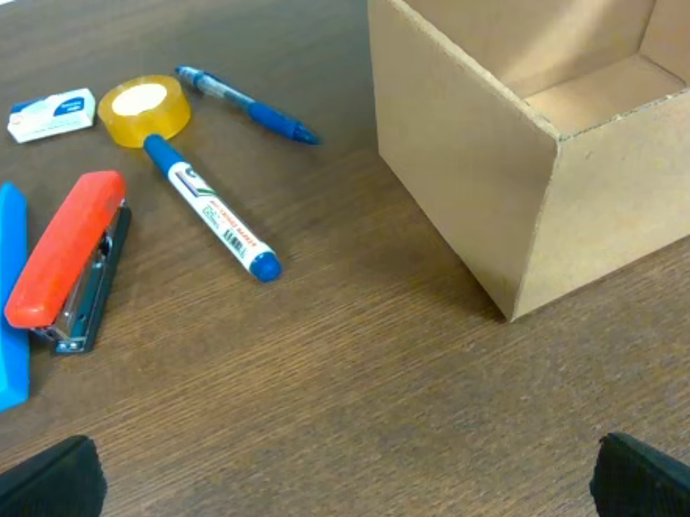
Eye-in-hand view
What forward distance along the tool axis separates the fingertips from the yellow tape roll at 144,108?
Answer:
About 0.266m along the axis.
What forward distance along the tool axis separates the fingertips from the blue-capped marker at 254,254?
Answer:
About 0.159m along the axis.
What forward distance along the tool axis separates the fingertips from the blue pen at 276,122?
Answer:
About 0.256m along the axis.
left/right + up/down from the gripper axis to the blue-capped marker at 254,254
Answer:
It's 0.049m to the left and 0.025m down in the gripper's frame.
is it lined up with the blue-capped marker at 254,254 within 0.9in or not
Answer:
No.
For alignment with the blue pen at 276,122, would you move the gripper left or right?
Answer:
I'd say left.
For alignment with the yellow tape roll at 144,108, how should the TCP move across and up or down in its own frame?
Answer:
To line the gripper up with the yellow tape roll at 144,108 in its own frame, it should move 0.134m to the left and 0.030m up.
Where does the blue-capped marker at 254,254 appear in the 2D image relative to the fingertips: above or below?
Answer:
The blue-capped marker at 254,254 appears above the fingertips in the 2D image.
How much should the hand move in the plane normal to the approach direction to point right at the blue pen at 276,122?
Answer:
The alignment correction needed for the blue pen at 276,122 in gripper coordinates is 0.048m to the left and 0.023m up.
